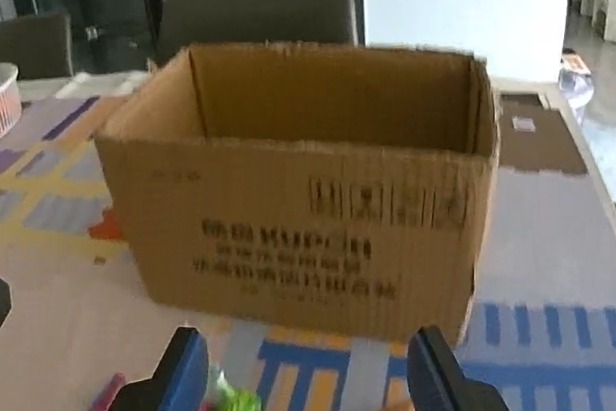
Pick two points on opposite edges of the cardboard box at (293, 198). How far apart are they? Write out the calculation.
Actual span ≈ 20.6 cm
Edges: (286, 325), (302, 45)
Span in the image = √((302 − 286)² + (325 − 45)²) = 280 px
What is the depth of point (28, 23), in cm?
88.6
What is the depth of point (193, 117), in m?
0.41
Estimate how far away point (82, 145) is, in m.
0.60
